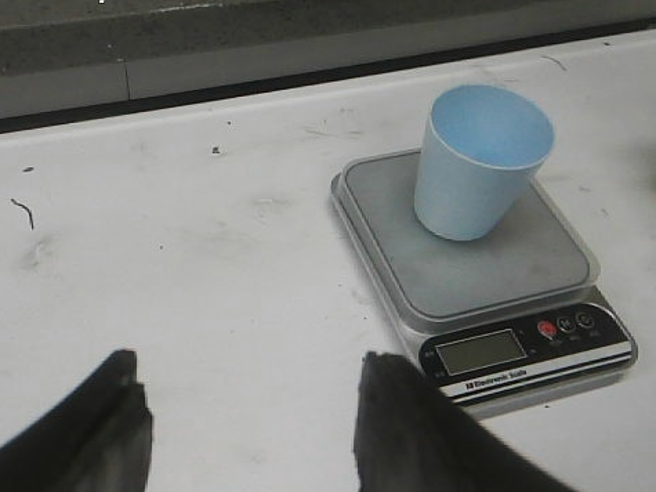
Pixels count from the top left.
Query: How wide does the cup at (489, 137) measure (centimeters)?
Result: 6.9 centimeters, roughly.
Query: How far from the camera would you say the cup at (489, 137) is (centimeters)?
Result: Around 44.5 centimeters.
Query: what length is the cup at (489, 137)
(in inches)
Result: Probably 3.9 inches.
